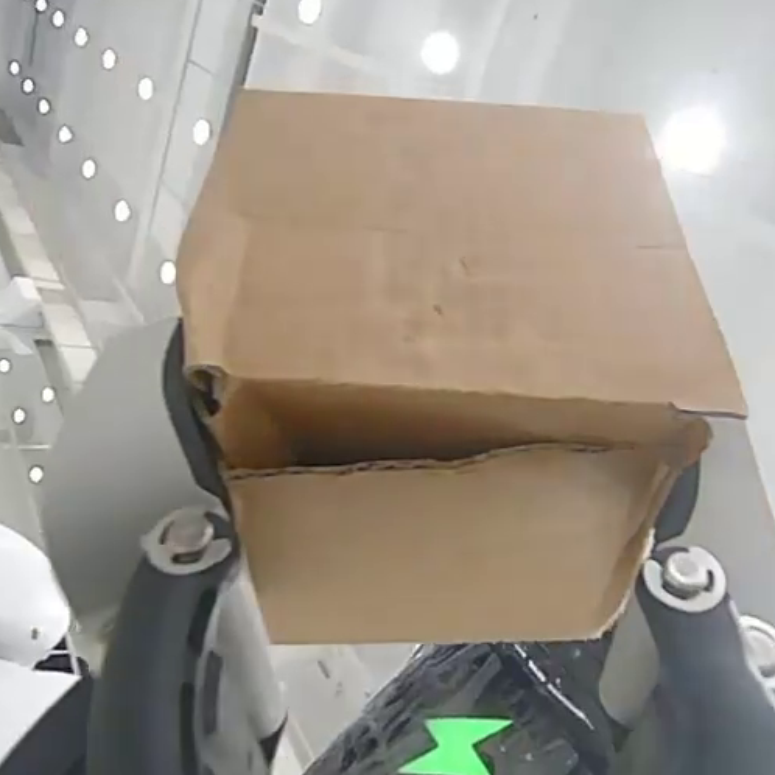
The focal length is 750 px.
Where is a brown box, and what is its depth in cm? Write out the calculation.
Position in the image: (458, 357)
Endpoints: (188, 367), (730, 361)
Size in pixels = √((730 - 188)² + (367 - 361)²) = 542 px
True size ≈ 7.3 cm
Distance = focal length × true size / size in pixels = 750 × 7.3 / 542 = 10.1 cm
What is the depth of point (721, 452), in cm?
10.2
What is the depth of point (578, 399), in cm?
9.6
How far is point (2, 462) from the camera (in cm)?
750.8
